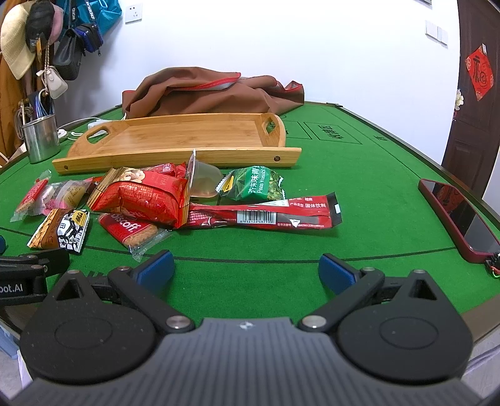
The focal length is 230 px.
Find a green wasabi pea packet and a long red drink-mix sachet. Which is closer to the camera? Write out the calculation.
Green wasabi pea packet: pixel (259, 186), depth ≈ 22.5 cm
Long red drink-mix sachet: pixel (266, 212), depth ≈ 19.3 cm
Depths: 19.3 < 22.5
Answer: long red drink-mix sachet
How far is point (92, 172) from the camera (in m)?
0.293
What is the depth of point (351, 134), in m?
0.508
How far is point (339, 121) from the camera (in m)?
0.636
